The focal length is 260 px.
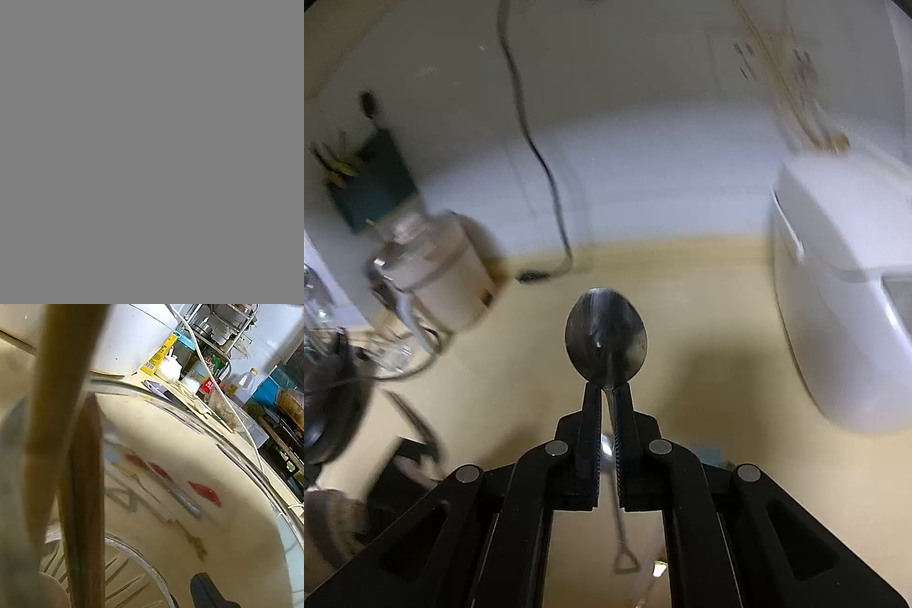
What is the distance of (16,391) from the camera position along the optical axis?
0.793 feet

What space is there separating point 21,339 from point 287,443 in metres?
1.096

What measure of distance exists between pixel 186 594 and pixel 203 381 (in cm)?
77.6

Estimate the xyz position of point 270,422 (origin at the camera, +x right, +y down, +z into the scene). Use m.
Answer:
(0.565, -0.175, 1.138)

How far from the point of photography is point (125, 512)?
20.1 centimetres

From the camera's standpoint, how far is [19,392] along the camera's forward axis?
244mm

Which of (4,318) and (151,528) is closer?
(151,528)

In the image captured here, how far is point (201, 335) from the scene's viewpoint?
85.3cm

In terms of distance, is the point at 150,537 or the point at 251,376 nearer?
the point at 150,537

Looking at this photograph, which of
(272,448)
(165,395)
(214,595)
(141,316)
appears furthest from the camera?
(272,448)

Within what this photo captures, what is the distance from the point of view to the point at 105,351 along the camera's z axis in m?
0.352

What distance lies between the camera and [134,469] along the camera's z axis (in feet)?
0.852

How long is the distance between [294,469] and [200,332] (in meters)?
0.695

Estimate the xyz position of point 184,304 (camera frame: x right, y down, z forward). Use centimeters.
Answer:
(13.6, -51.5, 77.5)

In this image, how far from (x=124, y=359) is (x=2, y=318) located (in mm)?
209

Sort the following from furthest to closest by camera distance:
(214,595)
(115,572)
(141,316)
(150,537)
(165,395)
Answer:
(165,395), (141,316), (150,537), (115,572), (214,595)

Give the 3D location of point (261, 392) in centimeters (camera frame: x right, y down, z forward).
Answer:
(57.6, -33.9, 124.1)

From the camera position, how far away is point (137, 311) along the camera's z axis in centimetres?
31.9

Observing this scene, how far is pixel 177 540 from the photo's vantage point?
213 millimetres

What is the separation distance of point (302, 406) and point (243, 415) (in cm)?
30.6

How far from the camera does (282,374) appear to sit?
4.119 ft

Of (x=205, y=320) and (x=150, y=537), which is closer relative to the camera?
(x=150, y=537)

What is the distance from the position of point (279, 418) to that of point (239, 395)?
25.5cm
